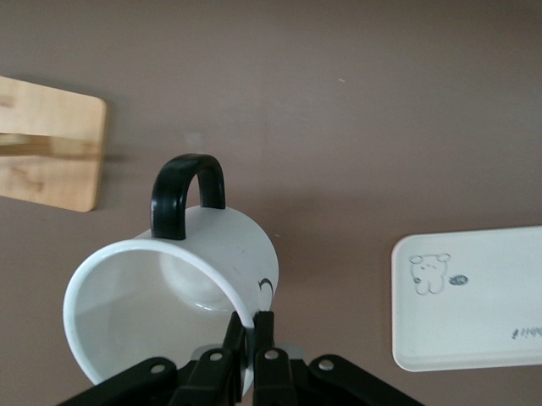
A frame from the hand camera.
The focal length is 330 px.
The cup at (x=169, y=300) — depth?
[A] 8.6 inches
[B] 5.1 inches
[A]
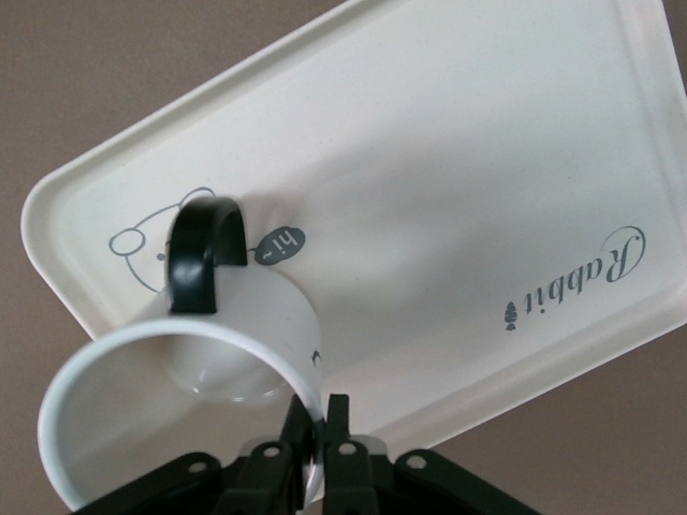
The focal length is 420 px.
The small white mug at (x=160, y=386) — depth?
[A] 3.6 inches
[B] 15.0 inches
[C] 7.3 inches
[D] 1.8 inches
[C]
